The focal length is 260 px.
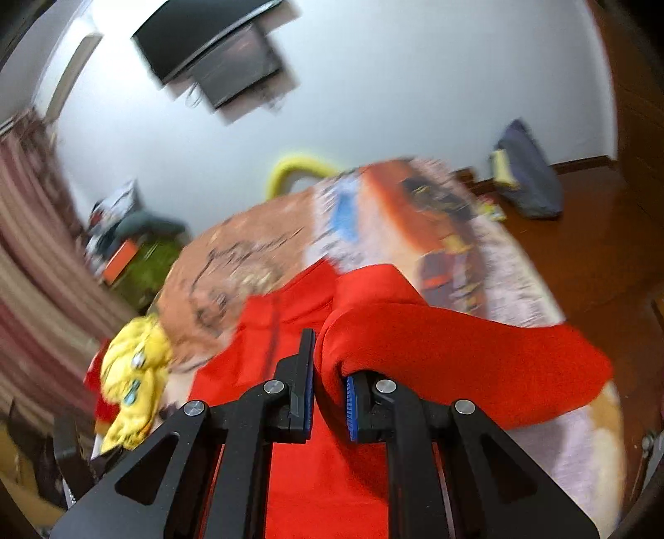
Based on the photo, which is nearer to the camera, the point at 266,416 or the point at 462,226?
the point at 266,416

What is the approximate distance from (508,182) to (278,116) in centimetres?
114.6

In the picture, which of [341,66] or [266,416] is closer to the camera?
[266,416]

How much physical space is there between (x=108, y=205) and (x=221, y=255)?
56.16 inches

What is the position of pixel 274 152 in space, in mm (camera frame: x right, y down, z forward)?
(-249, -633, 1202)

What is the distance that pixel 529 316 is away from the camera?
0.243m

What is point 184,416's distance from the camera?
6.0 centimetres

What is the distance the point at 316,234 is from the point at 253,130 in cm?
96.9

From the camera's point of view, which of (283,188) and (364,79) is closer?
(364,79)

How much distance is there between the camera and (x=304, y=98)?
3.259 feet

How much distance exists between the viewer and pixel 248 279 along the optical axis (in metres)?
0.549

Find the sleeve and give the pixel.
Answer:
(436, 344)

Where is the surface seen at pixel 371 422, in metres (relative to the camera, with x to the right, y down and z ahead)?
(0.015, 0.045, 0.067)

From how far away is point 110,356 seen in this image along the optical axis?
51.9cm

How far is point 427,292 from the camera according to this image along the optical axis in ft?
1.172

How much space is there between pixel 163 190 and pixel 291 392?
176.0cm

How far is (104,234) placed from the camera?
46.37 inches

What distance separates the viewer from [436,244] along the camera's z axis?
40.3 centimetres
